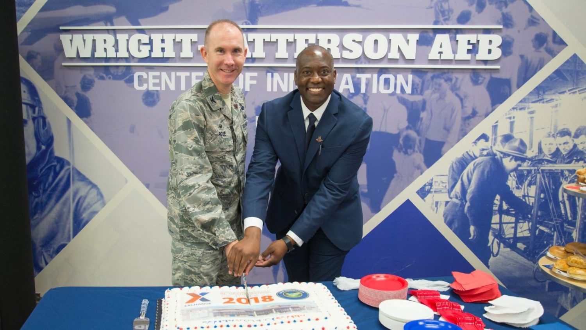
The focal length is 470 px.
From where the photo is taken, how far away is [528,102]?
316cm

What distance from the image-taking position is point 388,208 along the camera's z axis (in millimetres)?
3260

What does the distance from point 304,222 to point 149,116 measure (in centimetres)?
162

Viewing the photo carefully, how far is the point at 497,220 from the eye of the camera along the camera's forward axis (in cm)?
328

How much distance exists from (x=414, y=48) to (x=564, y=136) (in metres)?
1.21

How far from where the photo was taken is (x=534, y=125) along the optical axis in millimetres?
3180

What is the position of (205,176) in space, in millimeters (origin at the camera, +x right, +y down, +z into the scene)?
(-363, 48, 1938)

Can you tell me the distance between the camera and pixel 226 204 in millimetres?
2158

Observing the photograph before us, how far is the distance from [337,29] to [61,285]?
2635mm

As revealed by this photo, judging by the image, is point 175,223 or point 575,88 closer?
point 175,223

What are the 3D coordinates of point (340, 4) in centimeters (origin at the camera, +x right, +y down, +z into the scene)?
(32, -106, 309)

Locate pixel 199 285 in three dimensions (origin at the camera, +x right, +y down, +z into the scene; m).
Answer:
(-0.41, 0.53, 2.07)

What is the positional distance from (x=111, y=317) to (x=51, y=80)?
226cm

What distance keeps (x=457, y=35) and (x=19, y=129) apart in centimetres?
284

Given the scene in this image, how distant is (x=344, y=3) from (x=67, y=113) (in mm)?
2020

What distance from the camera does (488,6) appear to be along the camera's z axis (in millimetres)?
3098

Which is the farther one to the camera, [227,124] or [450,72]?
[450,72]

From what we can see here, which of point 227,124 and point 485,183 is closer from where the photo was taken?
point 227,124

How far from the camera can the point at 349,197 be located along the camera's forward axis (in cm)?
235

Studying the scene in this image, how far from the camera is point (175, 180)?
6.72 feet

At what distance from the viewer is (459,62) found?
3.13 m
